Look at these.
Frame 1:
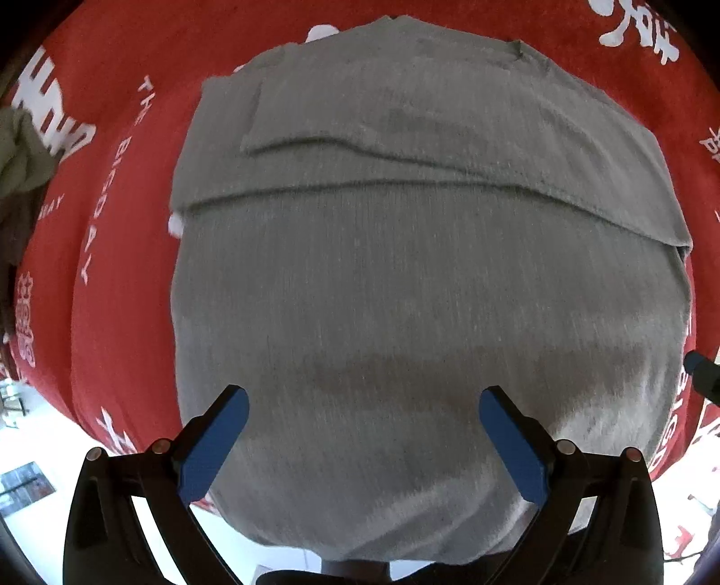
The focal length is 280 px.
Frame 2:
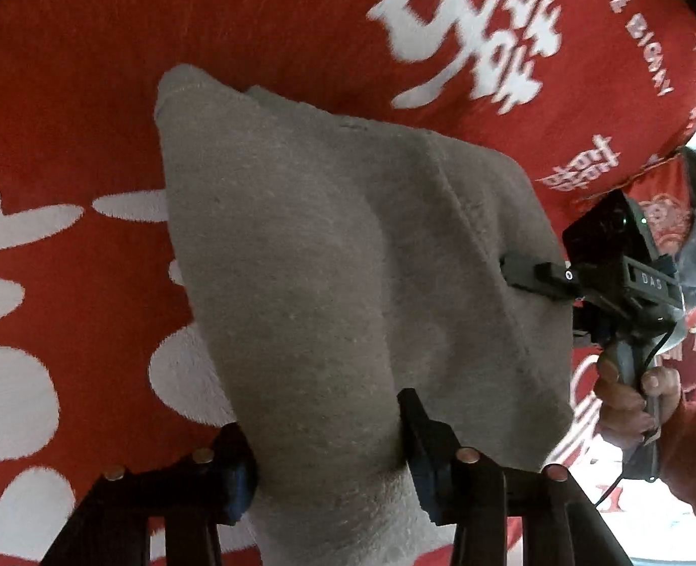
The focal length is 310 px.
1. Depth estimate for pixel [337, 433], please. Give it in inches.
About 3.3 inches
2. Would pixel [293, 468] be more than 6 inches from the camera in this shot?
No
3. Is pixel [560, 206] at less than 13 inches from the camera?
No
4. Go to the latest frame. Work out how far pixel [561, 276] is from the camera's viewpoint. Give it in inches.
About 5.6 inches
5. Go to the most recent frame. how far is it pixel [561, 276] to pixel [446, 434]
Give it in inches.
About 4.6 inches
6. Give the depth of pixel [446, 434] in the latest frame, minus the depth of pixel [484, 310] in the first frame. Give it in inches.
-1.7 inches
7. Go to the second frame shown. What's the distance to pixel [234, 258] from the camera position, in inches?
About 3.6 inches
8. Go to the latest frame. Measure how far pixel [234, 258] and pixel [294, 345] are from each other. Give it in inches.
About 1.3 inches
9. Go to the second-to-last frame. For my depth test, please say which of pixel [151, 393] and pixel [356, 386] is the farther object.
Pixel [151, 393]
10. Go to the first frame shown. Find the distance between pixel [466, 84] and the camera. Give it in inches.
About 5.4 inches
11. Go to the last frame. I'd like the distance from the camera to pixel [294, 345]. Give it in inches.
About 3.5 inches
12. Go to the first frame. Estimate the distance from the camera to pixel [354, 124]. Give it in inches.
About 5.5 inches
